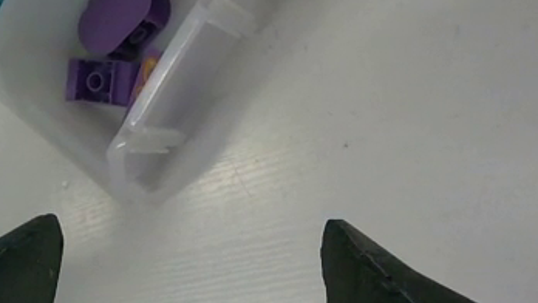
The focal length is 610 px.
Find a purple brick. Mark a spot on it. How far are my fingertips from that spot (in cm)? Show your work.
Where the fingertips would meet: pixel (188, 233), depth ≈ 14.9 cm
Purple brick: pixel (99, 82), depth ≈ 43.8 cm
Forward = object depth - fingertip depth = 43.8 - 14.9 = 28.9 cm
Right of the fingertips ≈ -7.4 cm
Down from the fingertips ≈ -7.3 cm
Straight-line distance = sqrt(forward^2 + right^2 + down^2) = sqrt(28.9^2 + (-7.4)^2 + (-7.3)^2) = 30.7 cm
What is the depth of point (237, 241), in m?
0.41
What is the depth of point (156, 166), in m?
0.44
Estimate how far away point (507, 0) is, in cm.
35.7
